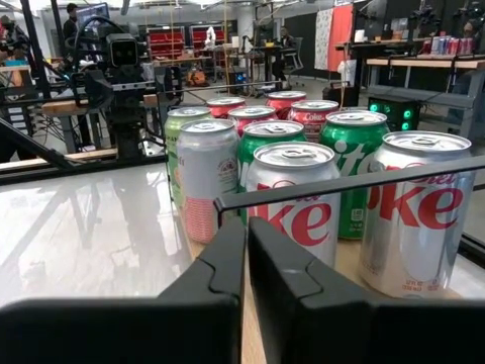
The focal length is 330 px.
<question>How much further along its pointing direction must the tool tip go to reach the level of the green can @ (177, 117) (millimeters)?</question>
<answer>297 millimeters forward.</answer>
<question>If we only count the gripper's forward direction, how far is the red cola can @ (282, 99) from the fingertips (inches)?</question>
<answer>14.7 inches from the fingertips.</answer>
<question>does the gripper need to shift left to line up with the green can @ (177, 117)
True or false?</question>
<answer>true</answer>
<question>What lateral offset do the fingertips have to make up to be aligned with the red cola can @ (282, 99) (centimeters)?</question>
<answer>Around 8.1 centimeters to the right.</answer>
